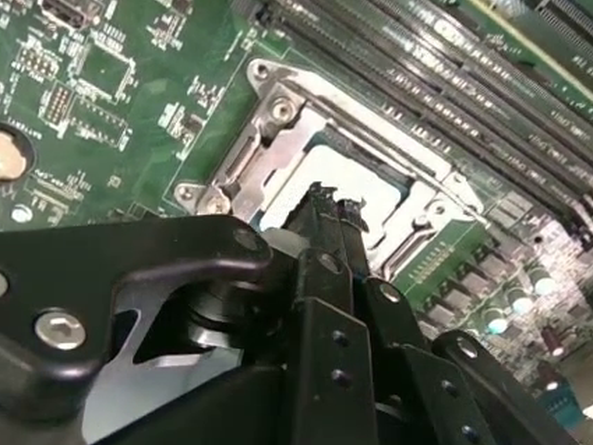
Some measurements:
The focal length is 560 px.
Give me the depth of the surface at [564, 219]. ~208 mm
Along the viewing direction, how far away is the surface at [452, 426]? ~82 mm
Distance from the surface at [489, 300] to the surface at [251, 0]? ~154 mm
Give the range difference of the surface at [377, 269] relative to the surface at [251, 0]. ~63 mm
